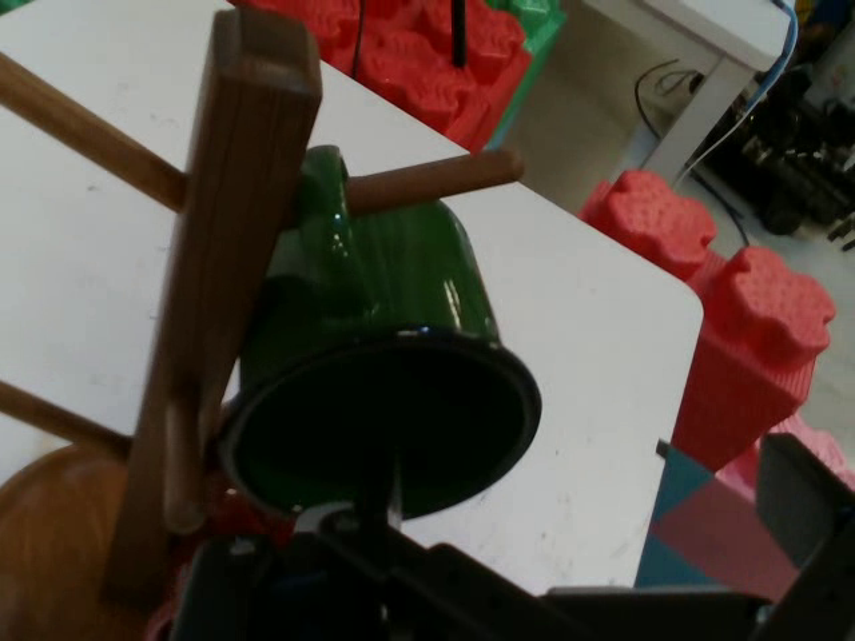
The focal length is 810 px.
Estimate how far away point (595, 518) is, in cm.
52.3
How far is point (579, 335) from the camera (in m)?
0.624
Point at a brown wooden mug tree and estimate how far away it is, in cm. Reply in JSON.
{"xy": [259, 96], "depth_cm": 16.6}
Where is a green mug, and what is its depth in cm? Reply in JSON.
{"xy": [408, 390], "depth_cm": 26.5}
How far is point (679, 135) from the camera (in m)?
1.204
